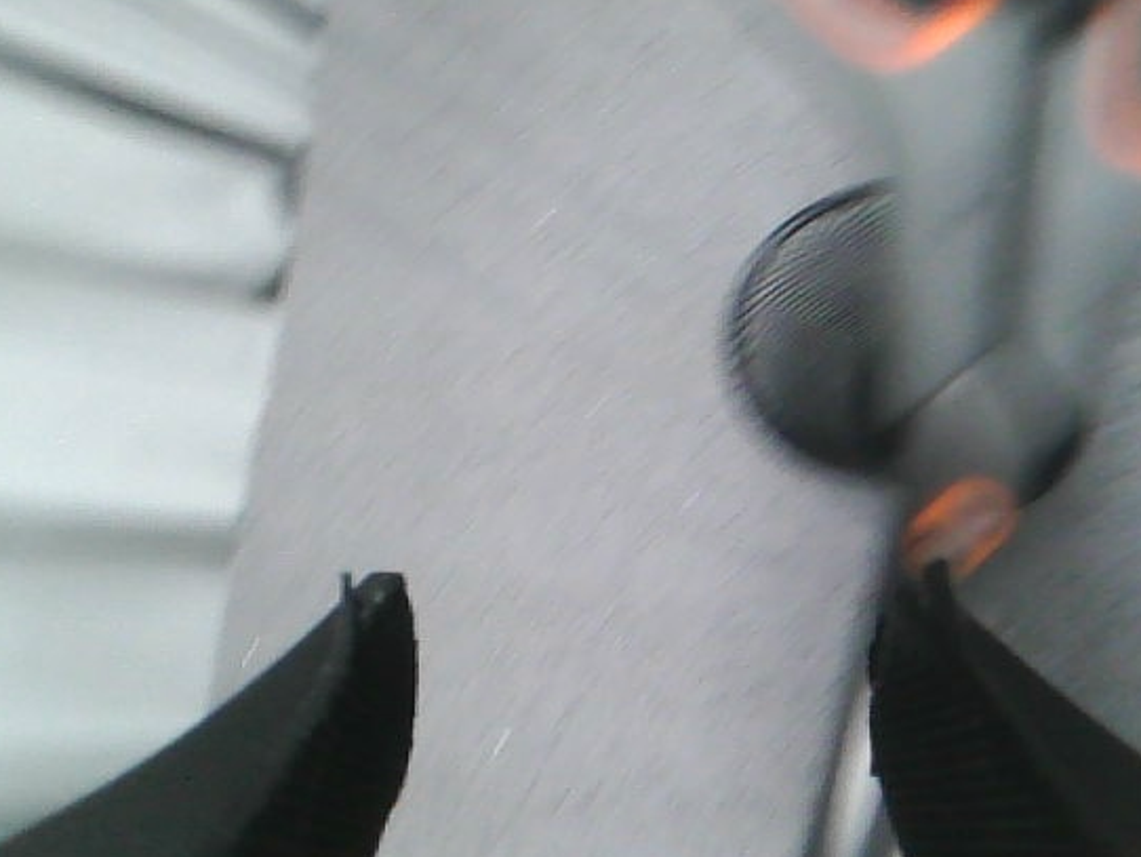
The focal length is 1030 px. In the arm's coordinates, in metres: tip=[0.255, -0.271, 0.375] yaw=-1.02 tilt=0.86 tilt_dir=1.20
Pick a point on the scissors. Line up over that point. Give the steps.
Scissors: at (1043, 167)
Spot straight below the gripper: (1101, 679)
Error right in the picture ~ 0.028 m, ignoring height (the point only appears left of the landing spot because of the viewpoint)
Error up in the picture ~ 0.095 m
Picture right, in the arm's axes = (cos(yaw), sin(yaw)) = (cos(-1.02), sin(-1.02)) = (0.523, -0.852)
Picture up, in the arm's axes = (-sin(yaw), cos(yaw)) = (0.852, 0.523)
Move = error right * picture right + error up * picture up = 0.028 * (0.523, -0.852) + 0.095 * (0.852, 0.523) = (0.096, 0.026) m
New position = tip + move = (0.255, -0.271) + (0.096, 0.026) = (0.351, -0.245) m
Distance to move = sqrt(0.096**2 + 0.026**2) = 0.099 m
Lined up to begin with (within 0.02 m)? 0.099 >= 0.02, so no
